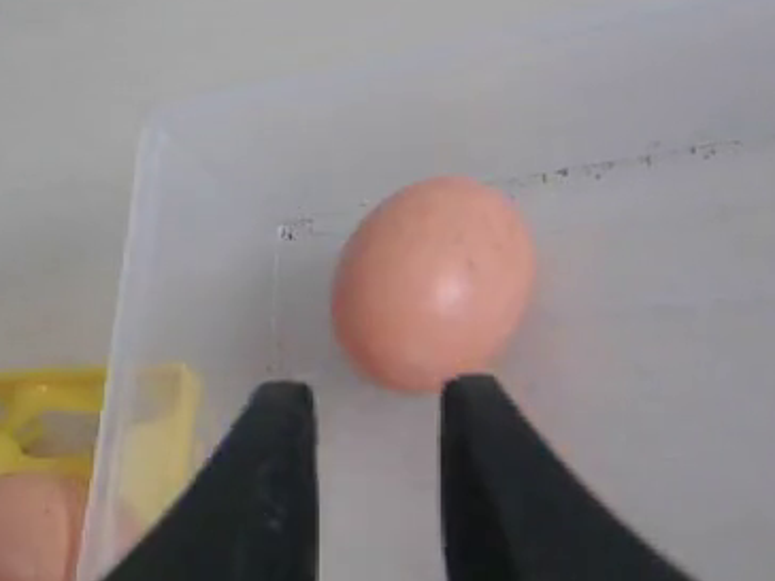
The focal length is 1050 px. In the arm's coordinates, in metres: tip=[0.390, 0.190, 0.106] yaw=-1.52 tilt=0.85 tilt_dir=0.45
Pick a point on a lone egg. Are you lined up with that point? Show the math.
Lone egg: pixel (431, 281)
Spot straight below the gripper: (593, 541)
Gap right in the picture ≈ -0.024 m
Gap up in the picture ≈ 0.050 m
Picture right, in the arm's axes = (cos(yaw), sin(yaw)) = (cos(-1.52), sin(-1.52)) = (0.051, -0.999)
Picture up, in the arm's axes = (-sin(yaw), cos(yaw)) = (0.999, 0.051)
Move = gap right × picture right + gap up × picture up = -0.024 × (0.051, -0.999) + 0.050 × (0.999, 0.051) = (0.049, 0.027) m
Target = tip + move = (0.390, 0.190) + (0.049, 0.027) = (0.439, 0.217) m
Length of the move = √(0.049² + 0.027²) = 0.056 m
Lined up (within 0.02 m)? 0.056 ≥ 0.02, so no
